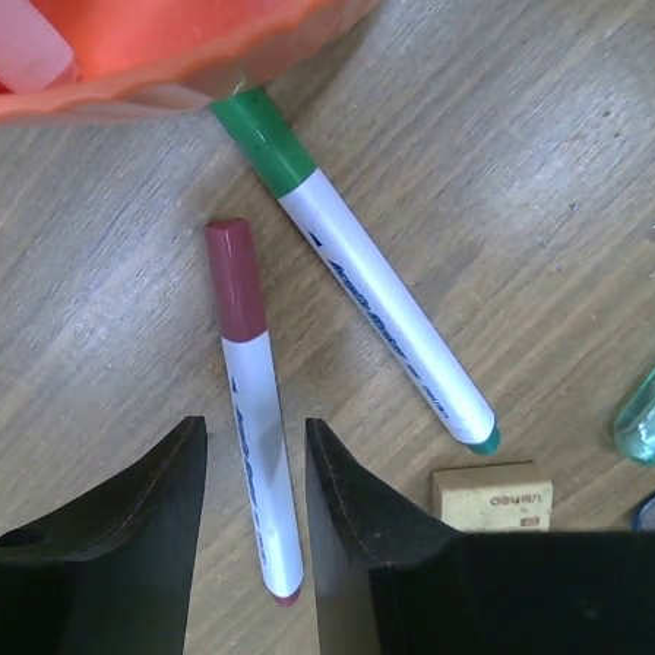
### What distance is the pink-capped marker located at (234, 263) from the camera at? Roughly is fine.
14 cm or so.

